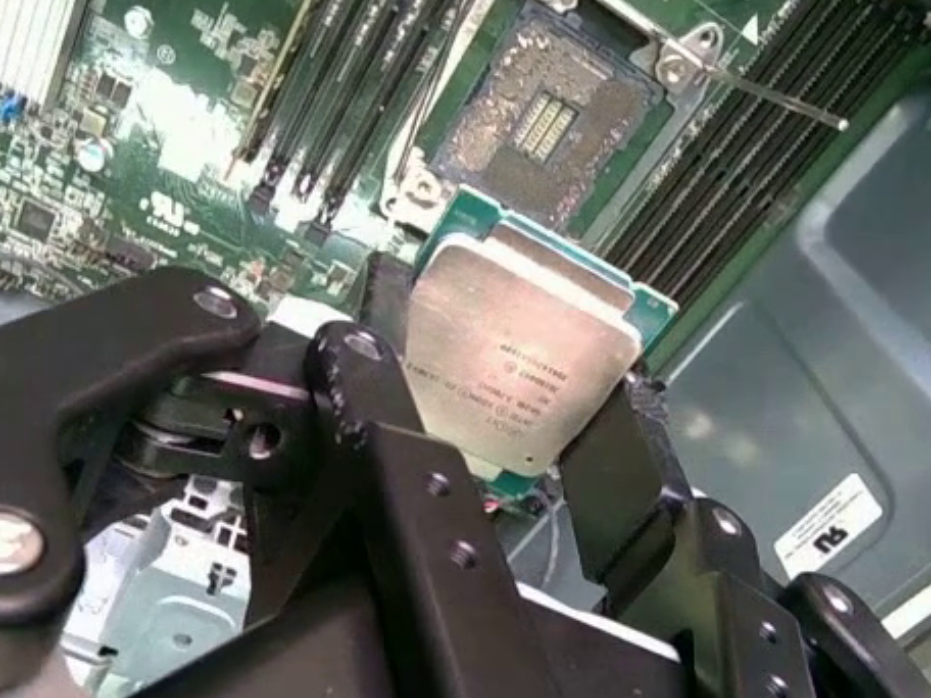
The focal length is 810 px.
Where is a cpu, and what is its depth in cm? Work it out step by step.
Location: (523, 356)
Endpoints: (411, 291), (603, 403)
Span in the image = √((603 − 411)² + (403 − 291)²) = 222 px
Actual span ≈ 4.2 cm
Distance = focal length × actual span ÷ span in the image = 810 × 4.2 ÷ 222 = 15.3 cm
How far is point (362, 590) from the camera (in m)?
0.079
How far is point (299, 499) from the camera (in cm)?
10.9
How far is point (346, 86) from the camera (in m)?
0.246
